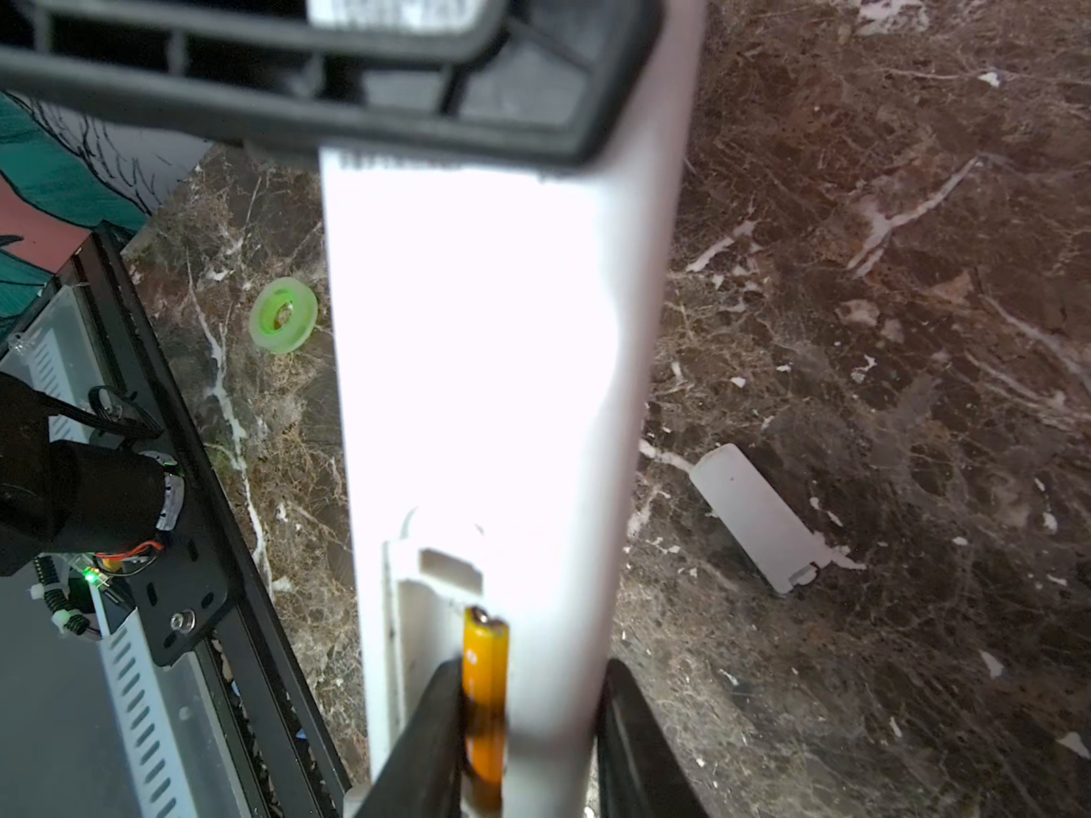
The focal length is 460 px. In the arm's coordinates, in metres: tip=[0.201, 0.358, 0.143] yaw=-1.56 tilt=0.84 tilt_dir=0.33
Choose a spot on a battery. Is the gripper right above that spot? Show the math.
Battery: at (485, 662)
Going straight down, the gripper lands at: (522, 686)
Offset right in the image ≈ 0.002 m
Offset up in the image ≈ 0.007 m
Image right, in the arm's axes = (cos(yaw), sin(yaw)) = (cos(-1.56), sin(-1.56)) = (0.011, -1.000)
Image up, in the arm's axes = (-sin(yaw), cos(yaw)) = (1.000, 0.011)
Move = offset right · image right + offset up · image up = 0.002 · (0.011, -1.000) + 0.007 · (1.000, 0.011) = (0.007, -0.002) m
Target = tip + move = (0.201, 0.358) + (0.007, -0.002) = (0.208, 0.356) m
Distance to move = √(0.007² + (-0.002)²) = 0.007 m
Lined up (within 0.02 m)? 0.007 < 0.02, so yes
